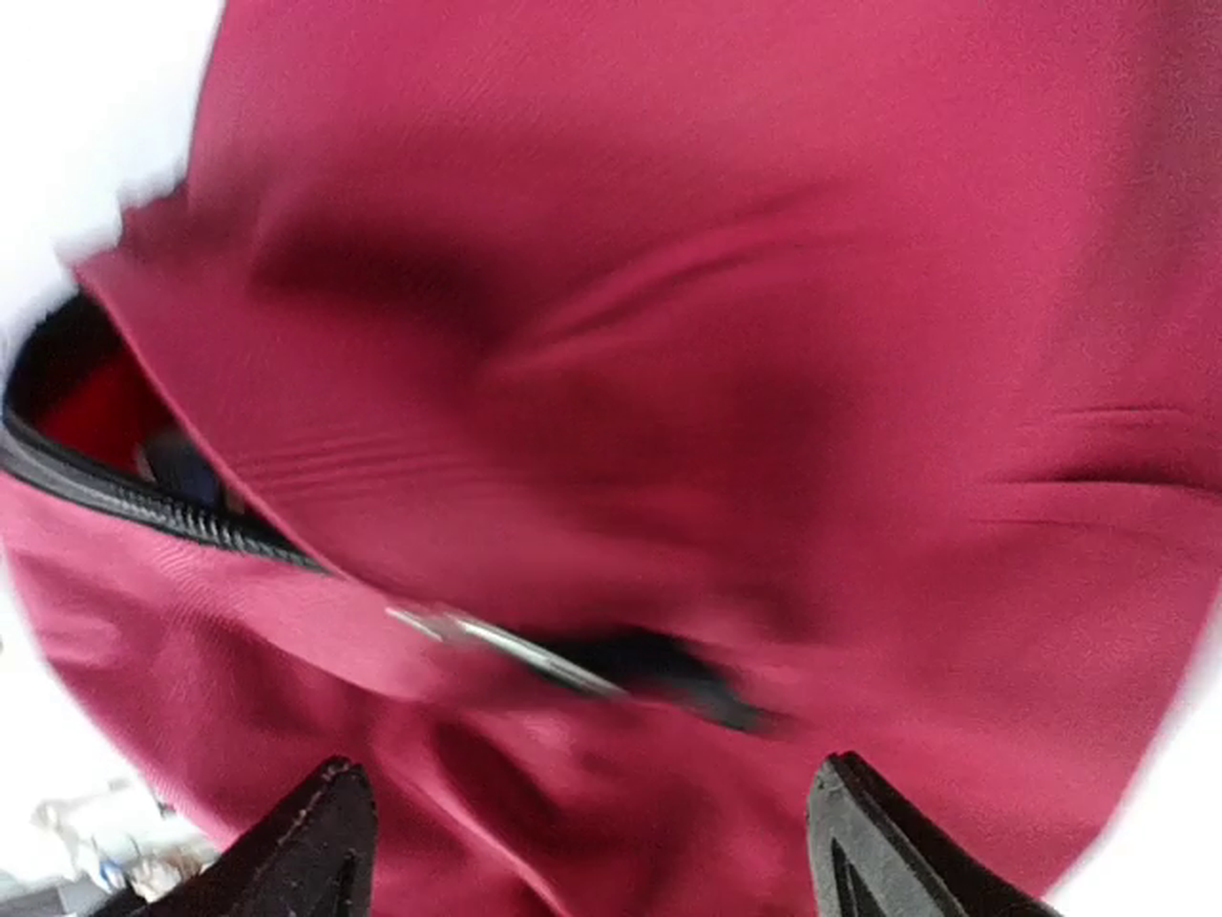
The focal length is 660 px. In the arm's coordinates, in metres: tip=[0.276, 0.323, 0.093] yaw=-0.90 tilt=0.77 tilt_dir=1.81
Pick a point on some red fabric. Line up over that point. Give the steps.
Red fabric: pixel (613, 329)
Where the gripper would land: (828, 617)
Error right in the image ≈ -0.043 m
Error up in the image ≈ 0.071 m
Image right, in the arm's axes = (cos(yaw), sin(yaw)) = (cos(-0.90), sin(-0.90)) = (0.622, -0.783)
Image up, in the arm's axes = (-sin(yaw), cos(yaw)) = (0.783, 0.622)
Move = error right × image right + error up × image up = -0.043 × (0.622, -0.783) + 0.071 × (0.783, 0.622) = (0.029, 0.078) m
Target = tip + move = (0.276, 0.323) + (0.029, 0.078) = (0.305, 0.401) m
Length of the move = √(0.029² + 0.078²) = 0.083 m
Lined up already (within 0.02 m)? 0.083 ≥ 0.02, so no
